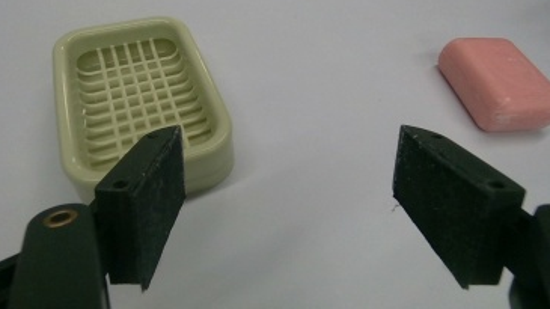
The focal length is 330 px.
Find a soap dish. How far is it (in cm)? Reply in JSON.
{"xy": [136, 88], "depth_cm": 20.6}
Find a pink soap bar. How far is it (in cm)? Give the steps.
Pixel: (513, 101)
Edge pixels: (455, 40), (537, 128)
Size in pixels = √((537 - 455)² + (128 - 40)²) = 120 px
Physical size ≈ 8.2 cm
Distance = focal length × physical size / size in pixels = 330 × 8.2 / 120 = 22.5 cm
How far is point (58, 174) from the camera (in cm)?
18.3
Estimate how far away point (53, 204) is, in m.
0.17
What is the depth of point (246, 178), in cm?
19.1
